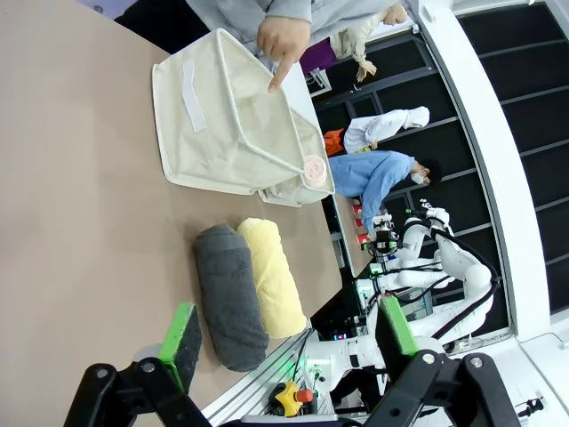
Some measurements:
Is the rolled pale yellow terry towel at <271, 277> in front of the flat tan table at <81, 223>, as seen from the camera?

nope

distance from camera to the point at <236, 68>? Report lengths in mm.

563 millimeters

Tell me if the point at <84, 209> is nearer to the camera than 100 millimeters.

nope

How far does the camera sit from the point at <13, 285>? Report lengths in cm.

20.4 centimeters

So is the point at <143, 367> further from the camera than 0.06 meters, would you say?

yep

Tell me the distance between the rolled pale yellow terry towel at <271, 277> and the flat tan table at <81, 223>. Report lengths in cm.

34.0 centimeters

